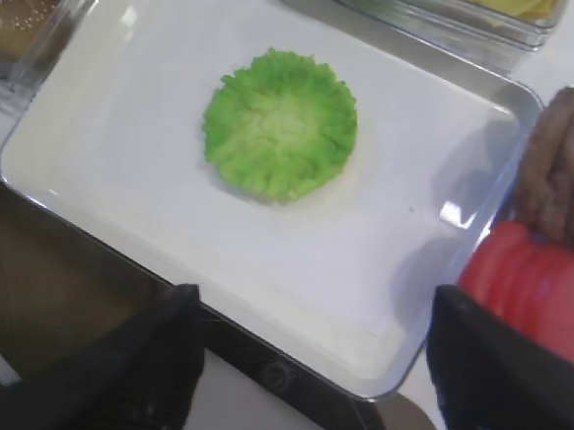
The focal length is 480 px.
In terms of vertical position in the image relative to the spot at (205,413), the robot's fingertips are further up.
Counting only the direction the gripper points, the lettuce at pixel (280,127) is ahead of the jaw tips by 27 centimetres.
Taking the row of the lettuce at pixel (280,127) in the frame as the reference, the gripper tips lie below it.
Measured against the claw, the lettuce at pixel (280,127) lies left.
